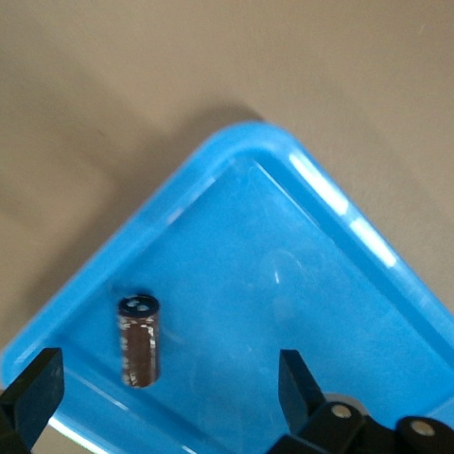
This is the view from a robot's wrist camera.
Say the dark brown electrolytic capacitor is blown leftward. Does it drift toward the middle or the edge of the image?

the edge

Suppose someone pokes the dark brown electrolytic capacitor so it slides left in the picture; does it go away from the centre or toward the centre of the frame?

away from the centre

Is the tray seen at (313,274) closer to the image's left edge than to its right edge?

no

